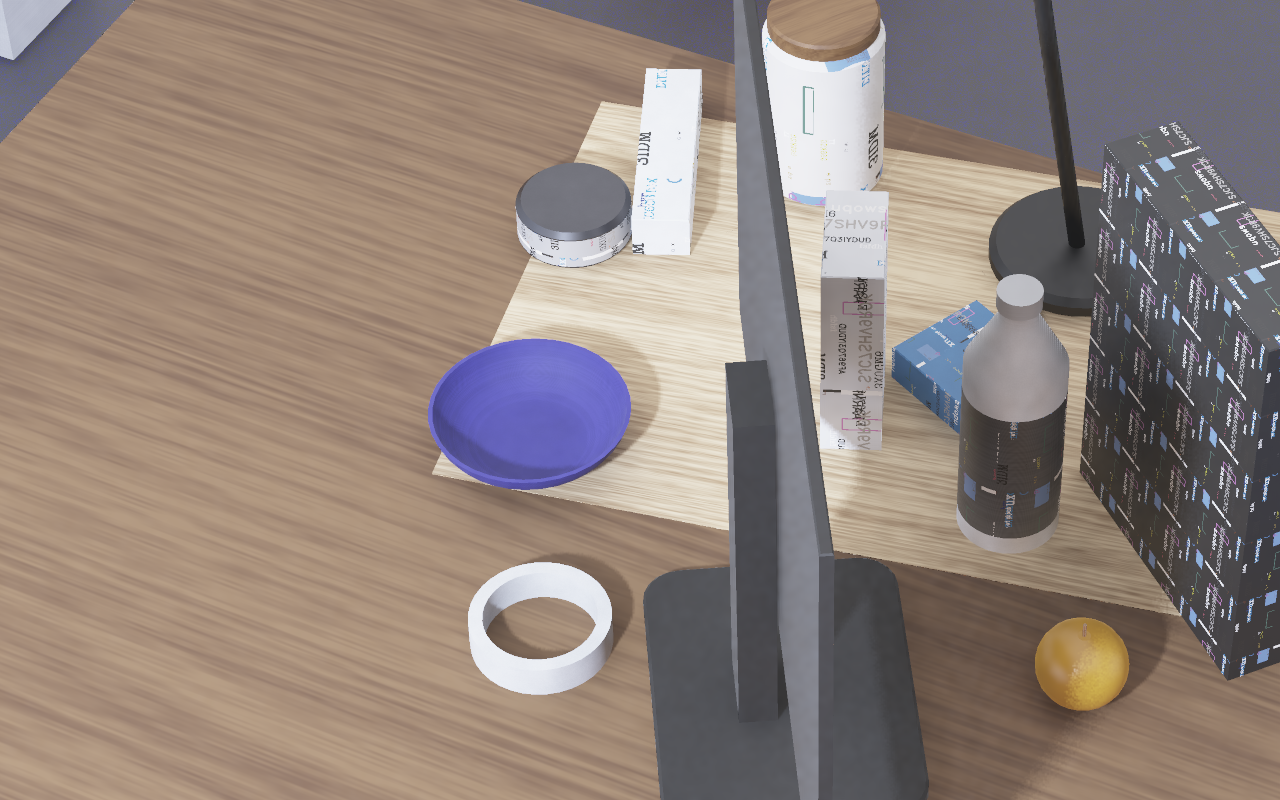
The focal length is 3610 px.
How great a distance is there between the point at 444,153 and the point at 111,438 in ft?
1.213

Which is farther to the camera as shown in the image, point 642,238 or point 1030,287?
point 642,238

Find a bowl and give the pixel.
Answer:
[529,413]

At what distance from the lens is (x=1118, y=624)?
2378 mm

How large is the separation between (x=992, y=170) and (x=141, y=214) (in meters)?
0.637

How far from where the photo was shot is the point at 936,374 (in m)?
2.506

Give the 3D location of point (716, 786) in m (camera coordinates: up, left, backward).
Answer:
(-0.244, -0.048, -2.280)

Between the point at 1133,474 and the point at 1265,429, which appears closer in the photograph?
the point at 1265,429

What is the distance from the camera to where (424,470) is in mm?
2499

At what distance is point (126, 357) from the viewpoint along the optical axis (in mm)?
2589

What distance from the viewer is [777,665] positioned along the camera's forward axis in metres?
2.350

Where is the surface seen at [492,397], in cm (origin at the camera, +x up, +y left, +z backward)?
(0.2, 10.4, -253.5)

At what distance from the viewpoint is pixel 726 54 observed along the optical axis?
3.914 metres

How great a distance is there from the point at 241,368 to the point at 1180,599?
27.13 inches

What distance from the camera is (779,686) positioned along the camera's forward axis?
92.00 inches

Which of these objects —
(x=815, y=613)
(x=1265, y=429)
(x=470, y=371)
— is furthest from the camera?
(x=470, y=371)

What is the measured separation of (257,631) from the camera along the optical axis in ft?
7.871

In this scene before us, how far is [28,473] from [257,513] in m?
0.169

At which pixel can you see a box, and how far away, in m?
(1189,390), 2.256 m
